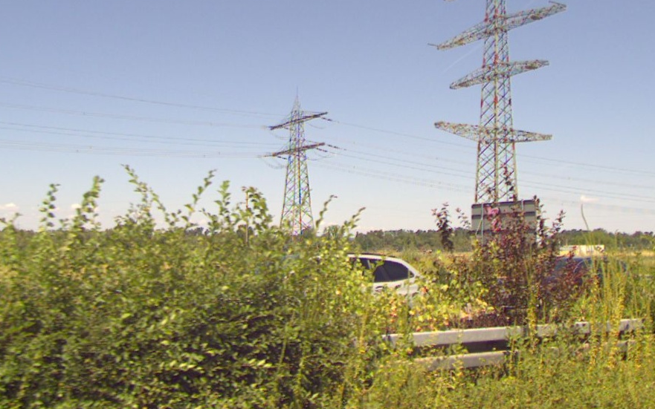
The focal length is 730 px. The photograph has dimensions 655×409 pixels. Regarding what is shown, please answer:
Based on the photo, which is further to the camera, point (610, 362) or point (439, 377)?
point (610, 362)

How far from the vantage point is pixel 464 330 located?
6.00m

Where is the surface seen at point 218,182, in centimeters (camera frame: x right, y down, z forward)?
(-70, -14, 463)

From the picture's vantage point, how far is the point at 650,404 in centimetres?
548

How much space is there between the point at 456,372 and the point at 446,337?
255 mm

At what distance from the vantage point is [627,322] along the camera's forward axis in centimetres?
689

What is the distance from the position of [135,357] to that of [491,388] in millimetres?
2685

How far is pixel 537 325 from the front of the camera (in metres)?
6.17

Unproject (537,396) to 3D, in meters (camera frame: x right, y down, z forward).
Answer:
(1.63, 1.45, 5.85)

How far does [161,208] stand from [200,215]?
736 millimetres

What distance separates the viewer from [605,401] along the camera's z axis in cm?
537

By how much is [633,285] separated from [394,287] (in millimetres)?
3296

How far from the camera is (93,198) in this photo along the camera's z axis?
4.04 meters

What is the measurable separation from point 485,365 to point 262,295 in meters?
2.78

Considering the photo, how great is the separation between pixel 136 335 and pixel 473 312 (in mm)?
3349

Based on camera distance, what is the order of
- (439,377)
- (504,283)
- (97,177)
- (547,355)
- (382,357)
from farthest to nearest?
(504,283) > (547,355) > (439,377) > (382,357) > (97,177)

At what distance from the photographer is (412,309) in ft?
19.3

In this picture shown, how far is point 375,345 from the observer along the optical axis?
17.2ft

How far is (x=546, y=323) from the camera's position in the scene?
20.9ft

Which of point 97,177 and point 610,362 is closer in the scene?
point 97,177

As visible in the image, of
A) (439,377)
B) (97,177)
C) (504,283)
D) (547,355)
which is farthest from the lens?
(504,283)

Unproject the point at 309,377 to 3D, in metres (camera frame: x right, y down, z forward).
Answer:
(-0.12, 1.10, 4.83)

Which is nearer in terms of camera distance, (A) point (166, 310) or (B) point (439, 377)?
(A) point (166, 310)
